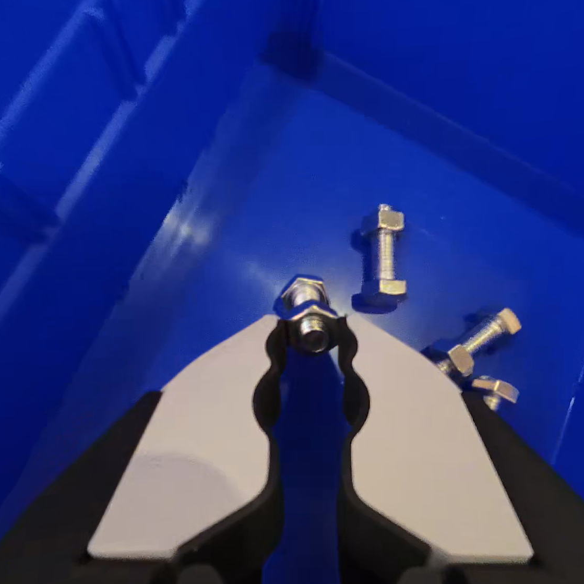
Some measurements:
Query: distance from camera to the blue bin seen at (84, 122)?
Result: Approximately 114 mm.
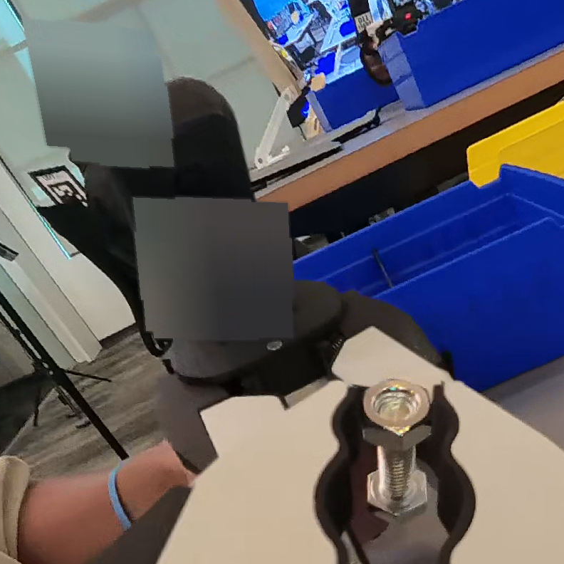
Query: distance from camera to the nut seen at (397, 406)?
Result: Approximately 133 mm.
